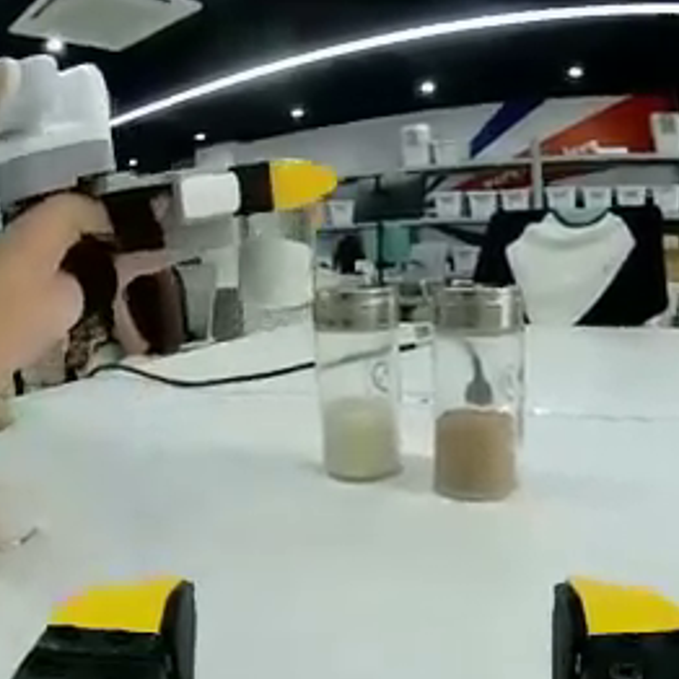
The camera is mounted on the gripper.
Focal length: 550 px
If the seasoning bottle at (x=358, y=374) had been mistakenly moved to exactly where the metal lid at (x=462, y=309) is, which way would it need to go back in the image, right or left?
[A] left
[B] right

A

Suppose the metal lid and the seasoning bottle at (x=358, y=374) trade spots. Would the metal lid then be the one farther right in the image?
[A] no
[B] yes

A

